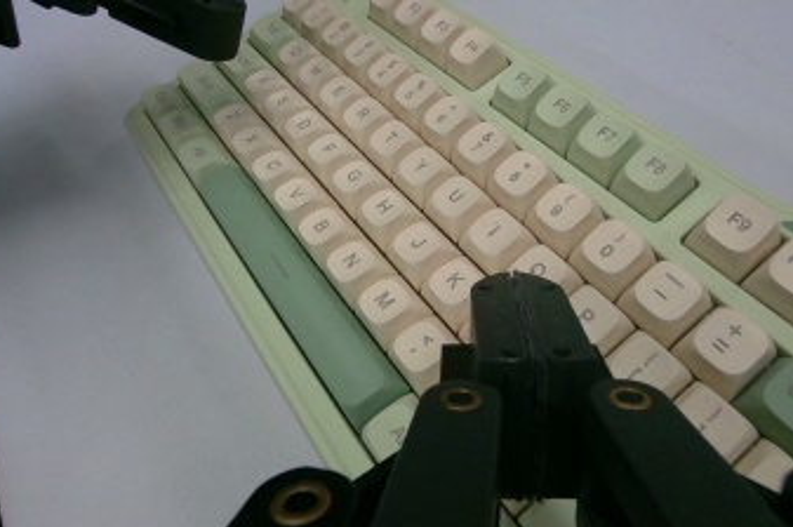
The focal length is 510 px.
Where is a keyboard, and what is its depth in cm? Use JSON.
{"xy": [387, 161], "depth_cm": 18.0}
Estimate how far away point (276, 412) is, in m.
0.16
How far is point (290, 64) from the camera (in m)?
0.22
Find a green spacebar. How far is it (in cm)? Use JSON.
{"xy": [344, 356], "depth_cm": 14.3}
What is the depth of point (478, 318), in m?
0.09
